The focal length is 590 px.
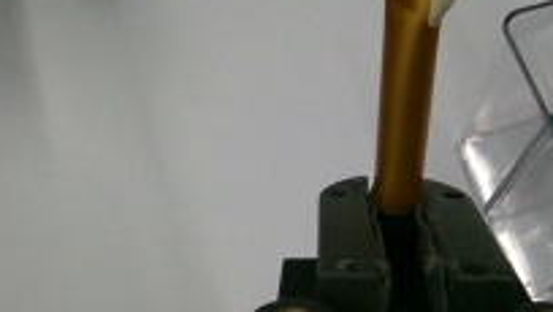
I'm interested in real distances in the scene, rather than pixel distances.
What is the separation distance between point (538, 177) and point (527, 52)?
49mm

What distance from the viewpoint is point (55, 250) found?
0.939 ft

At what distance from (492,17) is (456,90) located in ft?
0.162

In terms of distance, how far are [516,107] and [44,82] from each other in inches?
9.49

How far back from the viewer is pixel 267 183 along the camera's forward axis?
0.941 ft

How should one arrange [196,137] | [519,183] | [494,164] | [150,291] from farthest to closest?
[196,137] > [150,291] > [494,164] > [519,183]

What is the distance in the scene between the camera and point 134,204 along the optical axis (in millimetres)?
290

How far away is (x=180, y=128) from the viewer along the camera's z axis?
11.96 inches

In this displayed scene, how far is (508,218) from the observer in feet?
0.774

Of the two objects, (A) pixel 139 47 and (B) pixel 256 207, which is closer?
(B) pixel 256 207

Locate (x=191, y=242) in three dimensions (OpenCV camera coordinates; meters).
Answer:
(-0.039, 0.041, 0.279)

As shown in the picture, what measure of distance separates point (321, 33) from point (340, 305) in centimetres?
25.4

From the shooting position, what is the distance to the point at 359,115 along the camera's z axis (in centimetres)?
29.5

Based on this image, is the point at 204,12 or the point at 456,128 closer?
the point at 456,128

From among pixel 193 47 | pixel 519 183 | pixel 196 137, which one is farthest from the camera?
pixel 193 47

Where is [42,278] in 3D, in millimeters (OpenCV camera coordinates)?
(-108, 57, 282)

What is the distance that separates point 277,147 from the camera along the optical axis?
0.962 ft

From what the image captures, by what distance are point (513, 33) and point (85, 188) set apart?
0.209m

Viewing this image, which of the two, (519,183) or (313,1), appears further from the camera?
(313,1)

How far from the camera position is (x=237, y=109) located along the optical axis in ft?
0.998

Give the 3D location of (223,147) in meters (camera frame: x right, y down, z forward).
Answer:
(-0.025, -0.004, 0.297)

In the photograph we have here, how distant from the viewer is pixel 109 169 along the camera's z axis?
0.982ft

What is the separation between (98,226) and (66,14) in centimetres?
12.6
